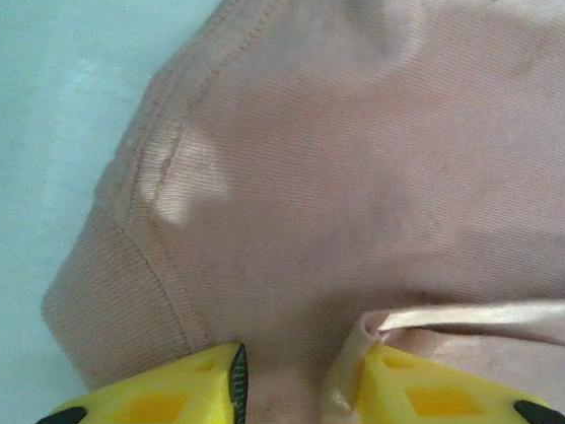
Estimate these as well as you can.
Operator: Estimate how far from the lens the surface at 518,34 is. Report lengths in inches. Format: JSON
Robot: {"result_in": 4.0}
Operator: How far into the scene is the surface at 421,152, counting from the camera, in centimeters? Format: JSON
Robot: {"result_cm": 9.8}
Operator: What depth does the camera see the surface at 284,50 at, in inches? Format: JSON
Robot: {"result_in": 3.5}
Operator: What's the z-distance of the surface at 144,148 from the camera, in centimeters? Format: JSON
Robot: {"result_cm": 8.3}
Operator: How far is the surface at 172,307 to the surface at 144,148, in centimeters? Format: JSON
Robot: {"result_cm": 3.4}
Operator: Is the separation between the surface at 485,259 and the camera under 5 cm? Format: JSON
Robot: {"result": false}
